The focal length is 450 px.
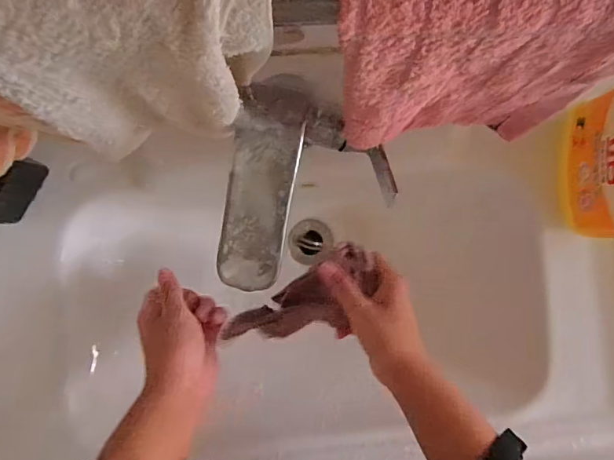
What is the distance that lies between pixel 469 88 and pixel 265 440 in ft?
1.390

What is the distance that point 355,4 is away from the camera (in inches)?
7.15

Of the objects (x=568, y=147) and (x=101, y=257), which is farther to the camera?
(x=101, y=257)

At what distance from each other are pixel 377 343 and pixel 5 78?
33.4cm

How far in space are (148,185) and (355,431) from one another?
0.353 metres

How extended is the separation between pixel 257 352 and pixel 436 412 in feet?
0.860

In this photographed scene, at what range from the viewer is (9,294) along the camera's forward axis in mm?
521

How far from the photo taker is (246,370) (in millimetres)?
568

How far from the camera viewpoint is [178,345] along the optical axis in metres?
0.436

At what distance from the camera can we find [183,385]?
419 mm

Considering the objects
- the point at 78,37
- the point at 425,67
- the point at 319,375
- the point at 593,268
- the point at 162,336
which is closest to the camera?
the point at 78,37

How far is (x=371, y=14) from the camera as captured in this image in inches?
7.25

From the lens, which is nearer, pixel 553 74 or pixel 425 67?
pixel 425 67

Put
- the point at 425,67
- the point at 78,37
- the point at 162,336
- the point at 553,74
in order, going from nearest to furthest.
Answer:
the point at 78,37 < the point at 425,67 < the point at 553,74 < the point at 162,336

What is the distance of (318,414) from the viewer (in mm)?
530

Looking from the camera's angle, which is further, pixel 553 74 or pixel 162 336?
pixel 162 336

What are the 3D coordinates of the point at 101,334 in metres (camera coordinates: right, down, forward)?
(-0.222, 0.114, 0.539)

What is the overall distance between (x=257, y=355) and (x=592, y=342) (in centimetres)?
39.3

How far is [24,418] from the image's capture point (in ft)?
1.705

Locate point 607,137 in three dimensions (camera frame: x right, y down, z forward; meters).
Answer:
(0.274, -0.084, 0.378)

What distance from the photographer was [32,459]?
1.688ft

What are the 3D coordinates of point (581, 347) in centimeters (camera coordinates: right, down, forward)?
(31.0, 13.2, 48.4)

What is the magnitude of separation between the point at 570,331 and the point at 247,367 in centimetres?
38.0
